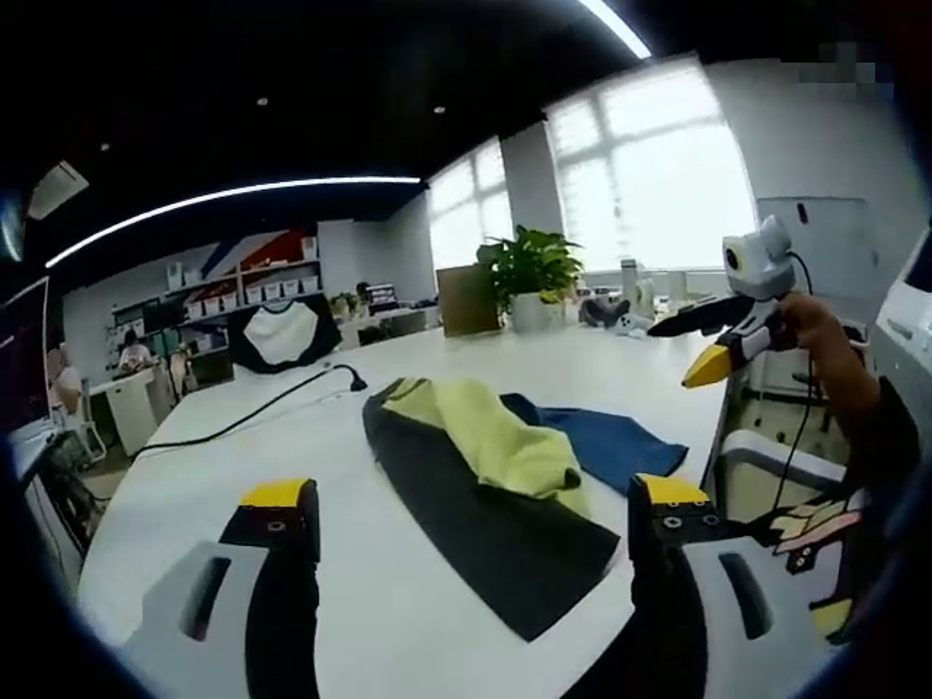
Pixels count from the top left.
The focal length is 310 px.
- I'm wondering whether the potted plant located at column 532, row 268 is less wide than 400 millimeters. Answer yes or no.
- Yes
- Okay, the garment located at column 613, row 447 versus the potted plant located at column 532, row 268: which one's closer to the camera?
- The garment is in front.
